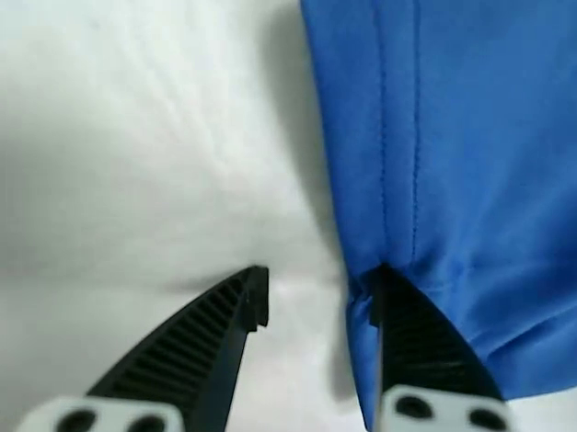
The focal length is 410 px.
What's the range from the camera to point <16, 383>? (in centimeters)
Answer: 13.3 centimeters.
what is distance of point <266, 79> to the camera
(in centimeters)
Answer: 9.2 centimeters.
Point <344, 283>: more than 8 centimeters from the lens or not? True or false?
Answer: True.
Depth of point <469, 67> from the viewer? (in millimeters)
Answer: 95 millimeters.
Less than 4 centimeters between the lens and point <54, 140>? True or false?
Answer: False.
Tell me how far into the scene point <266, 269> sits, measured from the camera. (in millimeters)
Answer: 121 millimeters.
